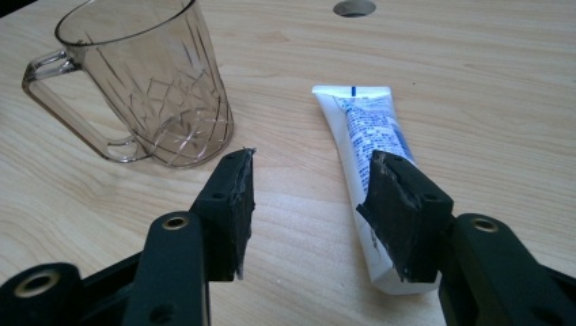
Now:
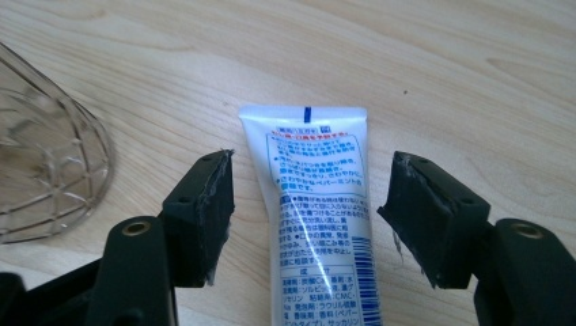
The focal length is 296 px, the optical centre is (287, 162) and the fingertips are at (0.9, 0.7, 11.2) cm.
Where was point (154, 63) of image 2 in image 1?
[254, 83]
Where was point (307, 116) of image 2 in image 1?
[353, 92]
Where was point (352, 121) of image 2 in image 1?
[382, 94]
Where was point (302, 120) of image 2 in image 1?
[350, 94]
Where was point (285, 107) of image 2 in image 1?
[340, 87]
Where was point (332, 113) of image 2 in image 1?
[368, 90]
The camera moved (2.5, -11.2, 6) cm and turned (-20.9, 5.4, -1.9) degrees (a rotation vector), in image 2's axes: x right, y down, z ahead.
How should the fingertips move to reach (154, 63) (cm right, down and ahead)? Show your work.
Match in image 1: (254, 83)
Lens distortion: small
Corrected for the turn = (254, 83) rotated by (20.9, -5.4, 1.9) degrees = (221, -57)
Shift in y = -57 − 63 = -120 px
Pixels from centre = -57 − 162 = -219 px
Depth = (focal length × move down − pixels from centre × move ahead) / shift = (296 × (-11.2) − (-219) × 6) / (-120) = (-3315.2 − (-1314)) / (-120) = -2001.2 / (-120) = 16.7 cm
Right of the camera = (x − centre x) × depth / focal length = (154 − 287) × 16.7 / 296 = -7.5 cm
Down from the camera = (y − centre y) × depth / focal length = (63 − 162) × 16.7 / 296 = -5.6 cm
Offset = (right, down, depth) − fingertips = (-7.5, -5.6, 16.7) − (0.9, 0.7, 11.2) = (-8.4, -6.3, 5.5) cm
If I closed now, would that point be between the fingertips? no
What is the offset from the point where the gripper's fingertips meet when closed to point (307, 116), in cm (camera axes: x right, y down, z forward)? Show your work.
Match in image 1: (353, 92)
Lens distortion: small
Corrected for the turn = (353, 92) rotated by (20.9, -5.4, 1.9) degrees = (337, -34)
Shift in y = -34 − 116 = -150 px
Pixels from centre = -34 − 162 = -196 px
Depth = (focal length × move down − pixels from centre × move ahead) / shift = (296 × (-11.2) − (-196) × 6) / (-150) = (-3315.2 − (-1176)) / (-150) = -2139.2 / (-150) = 14.3 cm
Right of the camera = (x − centre x) × depth / focal length = (307 − 287) × 14.3 / 296 = 1.0 cm
Down from the camera = (y − centre y) × depth / focal length = (116 − 162) × 14.3 / 296 = -2.2 cm
Offset = (right, down, depth) − fingertips = (1.0, -2.2, 14.3) − (0.9, 0.7, 11.2) = (0.1, -2.9, 3.1) cm
If I closed now, would that point be between the fingertips? no
